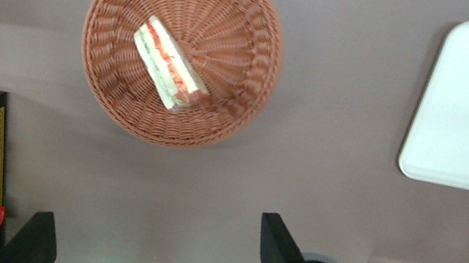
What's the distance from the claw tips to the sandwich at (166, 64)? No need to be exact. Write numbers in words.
three hundred thirty-eight millimetres
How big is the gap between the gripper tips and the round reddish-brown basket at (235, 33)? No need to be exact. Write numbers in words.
four hundred twenty-two millimetres
